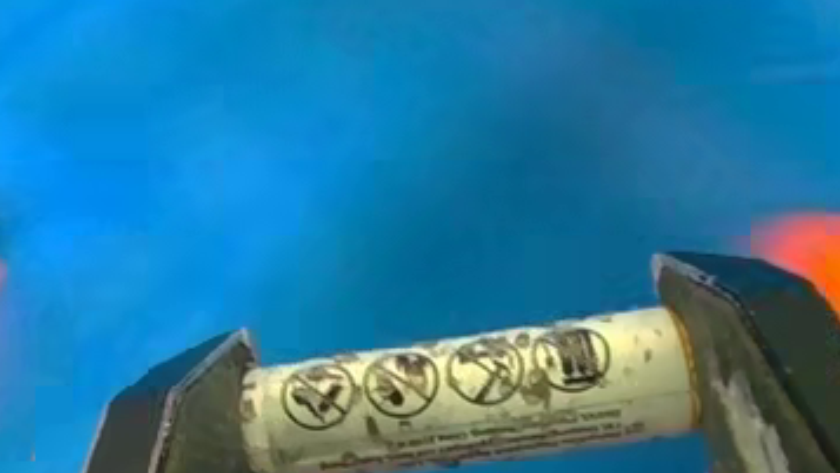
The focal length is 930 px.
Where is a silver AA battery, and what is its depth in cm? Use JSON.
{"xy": [361, 415], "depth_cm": 9.3}
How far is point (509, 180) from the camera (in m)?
0.15
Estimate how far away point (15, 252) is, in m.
0.15
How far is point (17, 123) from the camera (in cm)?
15.3
